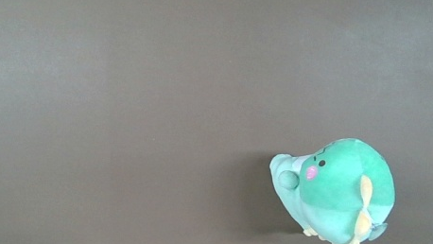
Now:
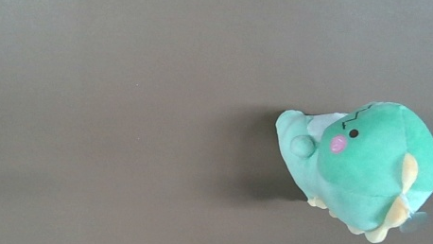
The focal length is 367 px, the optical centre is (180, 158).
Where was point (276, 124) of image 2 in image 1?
[270, 166]
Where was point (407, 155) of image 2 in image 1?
[363, 176]
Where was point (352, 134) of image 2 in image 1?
[320, 164]
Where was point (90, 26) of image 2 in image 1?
[116, 96]
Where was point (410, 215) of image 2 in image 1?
[373, 224]
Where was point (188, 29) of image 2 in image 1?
[192, 94]
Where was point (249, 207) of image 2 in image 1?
[253, 240]
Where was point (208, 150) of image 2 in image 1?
[214, 191]
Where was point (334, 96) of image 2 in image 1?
[316, 141]
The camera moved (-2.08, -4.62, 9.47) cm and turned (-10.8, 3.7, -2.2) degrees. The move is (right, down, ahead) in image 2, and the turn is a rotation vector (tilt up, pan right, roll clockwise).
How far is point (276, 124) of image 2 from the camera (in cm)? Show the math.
In image 1: (270, 166)
Lens distortion: small
Without the rotation = (270, 166) rotated by (10.8, -3.7, 2.2) degrees = (247, 100)
Disparity in x = 247 - 276 = -29 px
Pixels from centre = 247 - 180 = 67 px
Depth = (focal length * move right - pixels from centre * move ahead) / disparity = (367 * (-2.08) - 67 * 9.47) / (-29) = (-763.36 - 634.49) / (-29) = -1397.85 / (-29) = 48.2 cm
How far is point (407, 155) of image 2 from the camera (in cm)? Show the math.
In image 1: (363, 176)
Lens distortion: small
Without the rotation = (363, 176) rotated by (10.8, -3.7, 2.2) degrees = (336, 113)
Disparity in x = 336 - 407 = -71 px
Pixels from centre = 336 - 180 = 156 px
Depth = (focal length * move right - pixels from centre * move ahead) / disparity = (367 * (-2.08) - 156 * 9.47) / (-71) = (-763.36 - 1477.32) / (-71) = -2240.68 / (-71) = 31.6 cm
